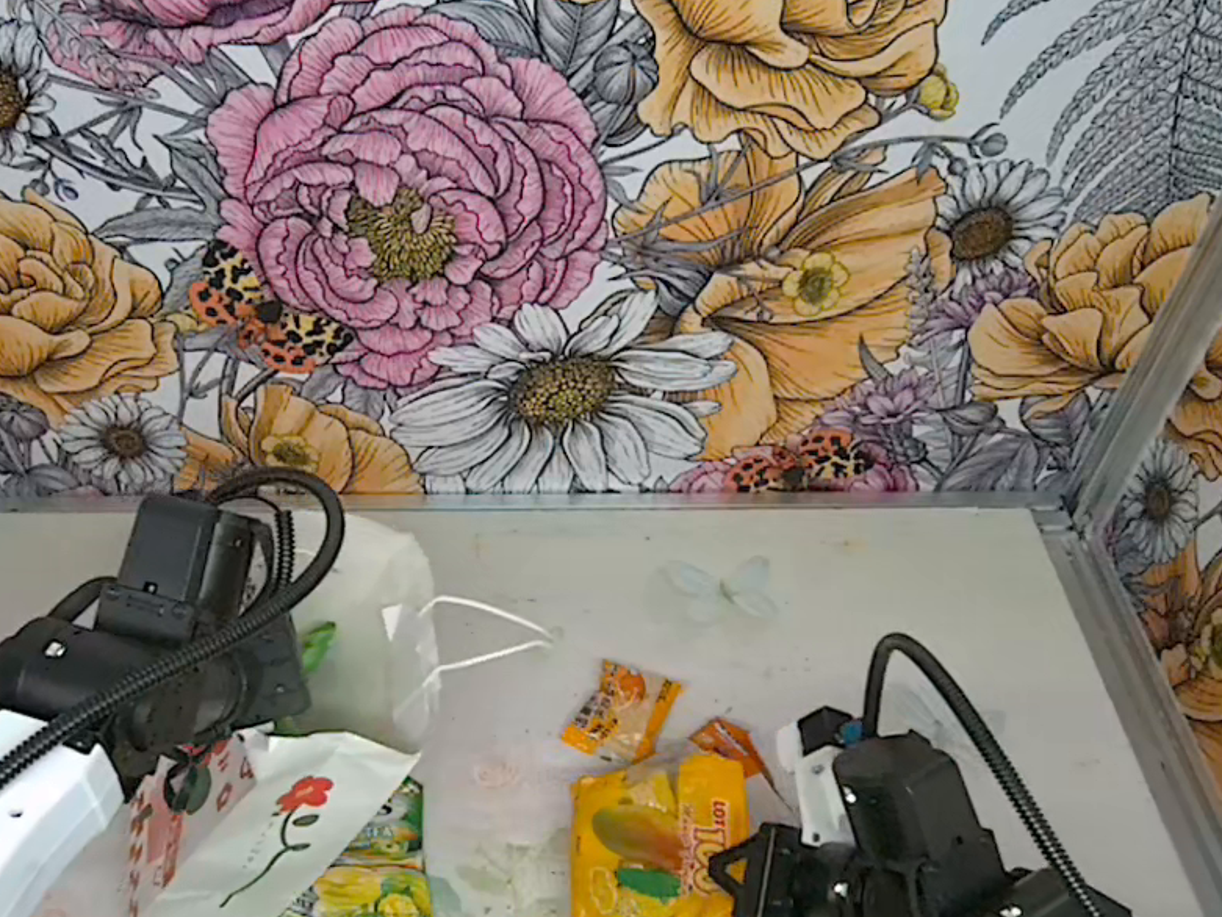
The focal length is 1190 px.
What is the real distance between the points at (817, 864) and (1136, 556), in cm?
69.8
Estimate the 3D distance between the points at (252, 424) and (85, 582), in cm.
62.5
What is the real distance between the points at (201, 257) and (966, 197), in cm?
66.3
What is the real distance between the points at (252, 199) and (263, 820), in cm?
53.3
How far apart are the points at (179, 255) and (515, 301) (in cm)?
30.1
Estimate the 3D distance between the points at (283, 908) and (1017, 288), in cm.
84.7
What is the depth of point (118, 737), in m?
0.52
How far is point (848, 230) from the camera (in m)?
1.03
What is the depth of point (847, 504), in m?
1.27
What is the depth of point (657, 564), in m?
1.20
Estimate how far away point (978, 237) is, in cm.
105.2
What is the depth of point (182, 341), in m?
1.11
